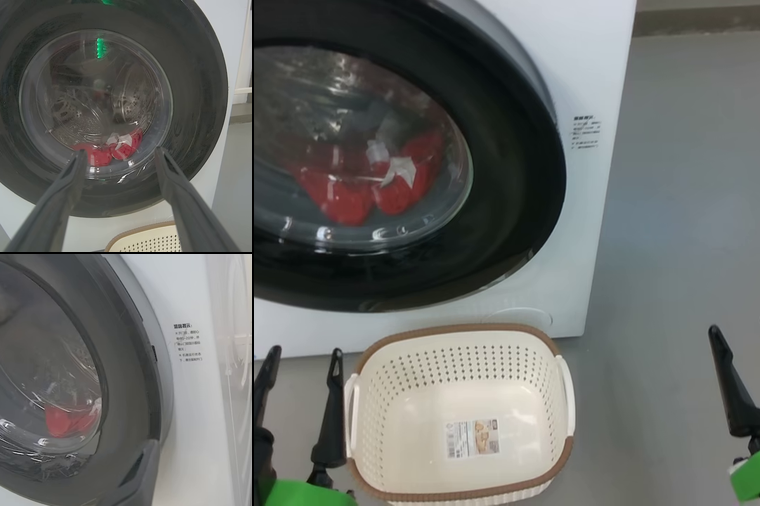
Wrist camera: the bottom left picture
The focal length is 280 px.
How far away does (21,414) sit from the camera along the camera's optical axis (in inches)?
22.08

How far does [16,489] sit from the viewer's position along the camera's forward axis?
0.53 m

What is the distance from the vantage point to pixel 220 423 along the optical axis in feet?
1.13

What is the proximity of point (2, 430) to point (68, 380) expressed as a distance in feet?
0.49

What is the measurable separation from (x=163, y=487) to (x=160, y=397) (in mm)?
192

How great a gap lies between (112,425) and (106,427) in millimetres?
14

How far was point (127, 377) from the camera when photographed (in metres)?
0.33

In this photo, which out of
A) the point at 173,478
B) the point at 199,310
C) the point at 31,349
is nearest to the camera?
the point at 199,310

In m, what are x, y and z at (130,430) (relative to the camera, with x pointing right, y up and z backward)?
(0.005, -0.065, -0.365)

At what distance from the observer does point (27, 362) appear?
1.697ft

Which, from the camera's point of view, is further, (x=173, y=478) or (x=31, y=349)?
(x=31, y=349)

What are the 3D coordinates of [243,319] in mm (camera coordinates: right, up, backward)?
(220, 117, -511)

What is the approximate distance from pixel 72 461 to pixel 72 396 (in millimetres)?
107

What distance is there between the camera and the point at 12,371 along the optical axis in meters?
0.55

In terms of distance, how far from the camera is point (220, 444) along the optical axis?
14.13 inches

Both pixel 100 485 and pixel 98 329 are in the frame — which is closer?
pixel 98 329

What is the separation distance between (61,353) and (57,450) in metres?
0.16

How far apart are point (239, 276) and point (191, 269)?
0.758 feet

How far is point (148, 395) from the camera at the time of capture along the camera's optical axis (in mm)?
324

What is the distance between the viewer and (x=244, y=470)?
49.9 cm

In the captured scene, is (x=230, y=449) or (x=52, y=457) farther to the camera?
(x=52, y=457)

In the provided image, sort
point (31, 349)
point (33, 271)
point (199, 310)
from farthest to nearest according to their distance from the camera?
point (31, 349) → point (33, 271) → point (199, 310)

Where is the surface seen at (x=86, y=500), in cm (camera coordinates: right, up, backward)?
(-6.0, -19.0, -45.9)
